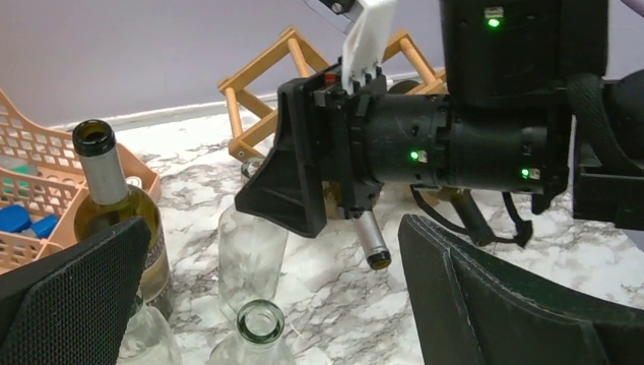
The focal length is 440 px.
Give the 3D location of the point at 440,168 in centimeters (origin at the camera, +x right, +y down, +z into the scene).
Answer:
(6.7, -0.8, 25.6)

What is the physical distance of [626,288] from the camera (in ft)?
2.20

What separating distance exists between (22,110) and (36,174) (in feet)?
0.42

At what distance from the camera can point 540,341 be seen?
2.82 inches

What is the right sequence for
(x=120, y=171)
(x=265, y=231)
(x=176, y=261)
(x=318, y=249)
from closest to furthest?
1. (x=120, y=171)
2. (x=265, y=231)
3. (x=176, y=261)
4. (x=318, y=249)

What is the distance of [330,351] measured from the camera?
1.734 ft

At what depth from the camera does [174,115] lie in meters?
0.75

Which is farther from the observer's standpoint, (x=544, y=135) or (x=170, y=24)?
(x=170, y=24)

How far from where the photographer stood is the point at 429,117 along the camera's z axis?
253 millimetres

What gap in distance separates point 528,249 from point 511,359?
2.192 ft

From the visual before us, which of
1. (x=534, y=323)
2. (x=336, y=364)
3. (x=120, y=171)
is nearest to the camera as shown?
(x=534, y=323)

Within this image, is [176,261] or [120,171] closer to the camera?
[120,171]

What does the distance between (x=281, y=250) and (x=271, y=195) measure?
0.13 meters

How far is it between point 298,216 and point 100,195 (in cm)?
16.3

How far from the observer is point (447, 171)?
0.840 ft

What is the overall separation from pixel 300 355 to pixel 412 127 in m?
0.36

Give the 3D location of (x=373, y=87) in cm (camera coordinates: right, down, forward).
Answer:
(3.4, -6.3, 29.3)

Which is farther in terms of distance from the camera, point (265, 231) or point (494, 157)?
point (265, 231)

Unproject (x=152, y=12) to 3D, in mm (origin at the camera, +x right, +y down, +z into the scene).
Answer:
(-247, -248, 619)

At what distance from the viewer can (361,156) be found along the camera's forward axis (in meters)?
0.27

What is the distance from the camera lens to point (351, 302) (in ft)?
1.89

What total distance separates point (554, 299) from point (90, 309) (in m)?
0.10

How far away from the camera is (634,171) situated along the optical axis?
0.20 meters
